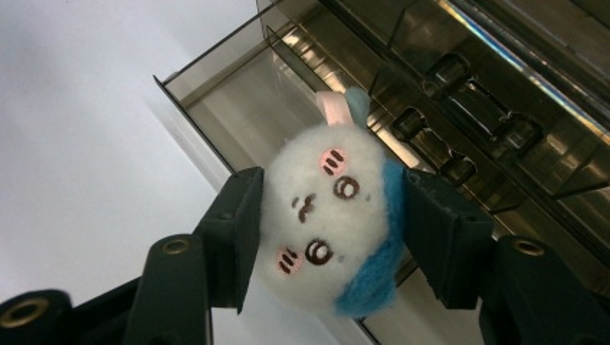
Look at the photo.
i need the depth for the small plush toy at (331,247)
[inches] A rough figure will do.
3
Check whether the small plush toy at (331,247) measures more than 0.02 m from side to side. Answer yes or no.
Yes
